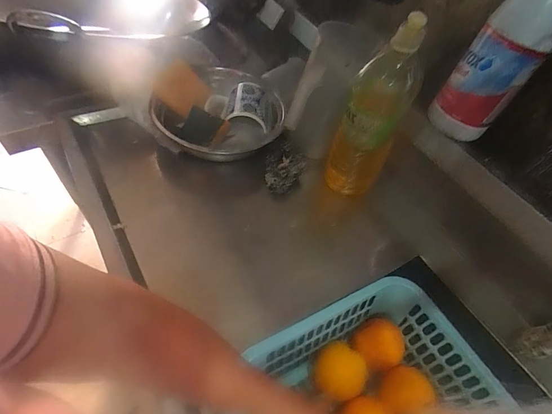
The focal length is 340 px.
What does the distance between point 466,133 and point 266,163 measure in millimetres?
335

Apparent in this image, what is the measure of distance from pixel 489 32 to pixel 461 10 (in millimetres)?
120

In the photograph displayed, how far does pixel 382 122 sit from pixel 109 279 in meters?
0.382

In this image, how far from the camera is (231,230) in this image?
696mm

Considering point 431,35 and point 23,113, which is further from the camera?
point 23,113

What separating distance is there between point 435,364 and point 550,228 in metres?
0.247

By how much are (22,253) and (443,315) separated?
50.4cm

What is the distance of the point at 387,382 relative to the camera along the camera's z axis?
0.490 m

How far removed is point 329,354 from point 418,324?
14.5 centimetres

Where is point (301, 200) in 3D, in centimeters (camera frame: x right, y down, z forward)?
(5.1, -1.3, 67.2)

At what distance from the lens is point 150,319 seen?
30.2 cm

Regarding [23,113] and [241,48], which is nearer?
[23,113]

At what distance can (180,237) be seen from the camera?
0.697 metres

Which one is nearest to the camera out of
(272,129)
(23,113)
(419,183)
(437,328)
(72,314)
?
(72,314)

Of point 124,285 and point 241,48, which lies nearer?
point 124,285

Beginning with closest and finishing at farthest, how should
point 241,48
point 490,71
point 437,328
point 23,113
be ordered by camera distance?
point 490,71 → point 437,328 → point 23,113 → point 241,48

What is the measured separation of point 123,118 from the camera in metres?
0.672

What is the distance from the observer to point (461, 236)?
1.739ft

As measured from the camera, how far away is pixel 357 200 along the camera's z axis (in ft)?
2.123

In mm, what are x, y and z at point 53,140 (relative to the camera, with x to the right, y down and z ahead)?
(-435, -130, 663)

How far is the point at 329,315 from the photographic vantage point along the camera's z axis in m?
0.470

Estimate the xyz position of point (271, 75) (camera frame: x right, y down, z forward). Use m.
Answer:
(-0.009, -0.286, 0.736)

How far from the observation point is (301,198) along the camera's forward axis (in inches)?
26.39
